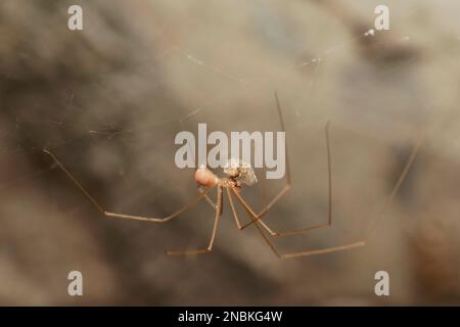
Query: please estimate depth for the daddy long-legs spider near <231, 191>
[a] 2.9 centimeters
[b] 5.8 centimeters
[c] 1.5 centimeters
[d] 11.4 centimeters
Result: d
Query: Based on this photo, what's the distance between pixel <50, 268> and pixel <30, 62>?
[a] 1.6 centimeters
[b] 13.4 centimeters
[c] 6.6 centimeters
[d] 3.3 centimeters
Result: d
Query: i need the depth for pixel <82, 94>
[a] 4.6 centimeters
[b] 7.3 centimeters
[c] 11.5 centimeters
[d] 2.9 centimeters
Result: c
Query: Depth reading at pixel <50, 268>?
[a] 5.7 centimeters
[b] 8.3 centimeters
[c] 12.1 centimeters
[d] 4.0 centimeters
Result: c
